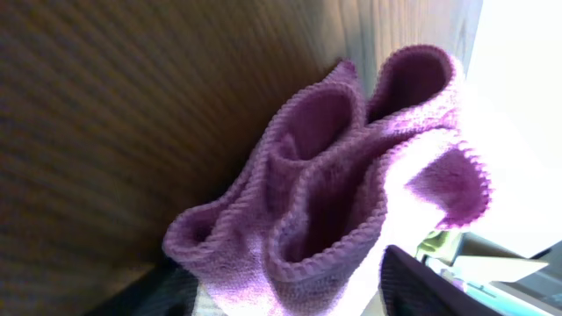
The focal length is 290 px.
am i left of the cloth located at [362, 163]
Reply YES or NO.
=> YES.
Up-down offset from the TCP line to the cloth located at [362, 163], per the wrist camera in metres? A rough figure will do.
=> up 0.03
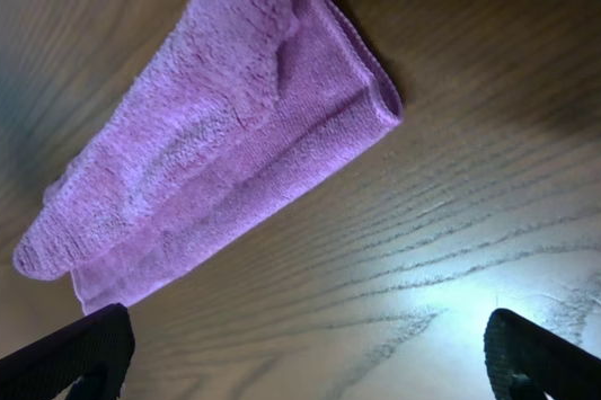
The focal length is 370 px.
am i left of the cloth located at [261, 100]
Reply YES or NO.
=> NO.
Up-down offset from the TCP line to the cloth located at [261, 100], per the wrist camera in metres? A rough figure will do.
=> up 0.04
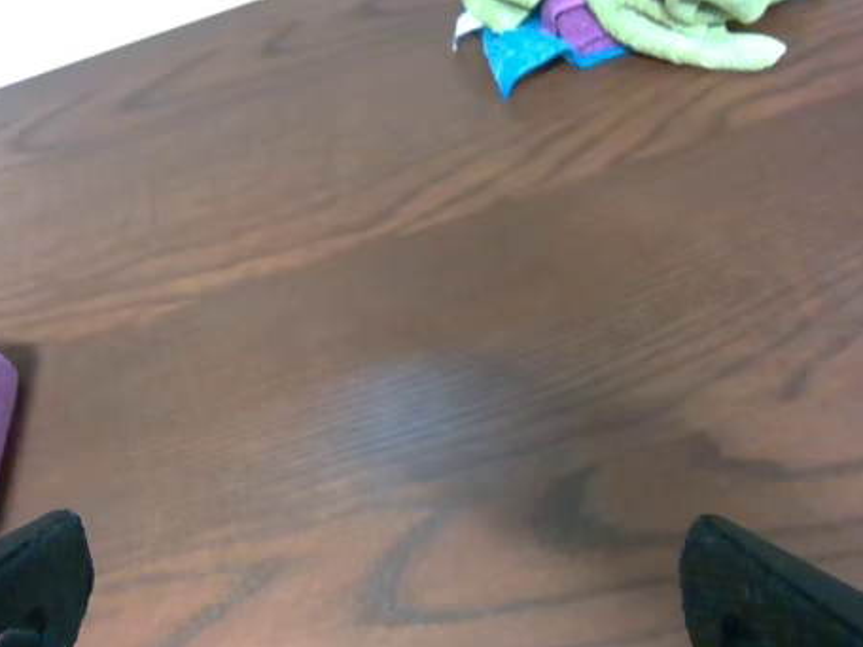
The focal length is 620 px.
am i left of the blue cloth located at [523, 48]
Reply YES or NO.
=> YES.
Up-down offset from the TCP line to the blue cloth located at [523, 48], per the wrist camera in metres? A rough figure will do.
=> up 0.08
